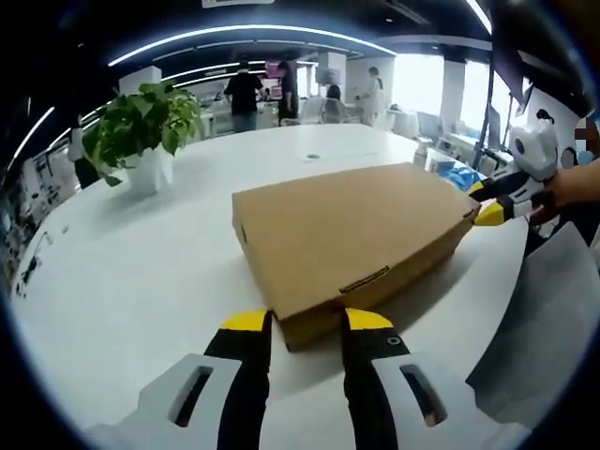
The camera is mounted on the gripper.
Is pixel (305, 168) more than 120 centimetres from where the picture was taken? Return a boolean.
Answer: false
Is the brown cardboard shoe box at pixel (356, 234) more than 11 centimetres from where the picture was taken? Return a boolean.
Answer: true
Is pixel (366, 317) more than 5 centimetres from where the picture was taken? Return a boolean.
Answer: true
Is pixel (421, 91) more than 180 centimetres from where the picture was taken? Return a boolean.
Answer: true
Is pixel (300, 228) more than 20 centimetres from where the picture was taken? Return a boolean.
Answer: false
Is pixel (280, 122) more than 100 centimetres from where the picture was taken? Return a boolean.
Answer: true
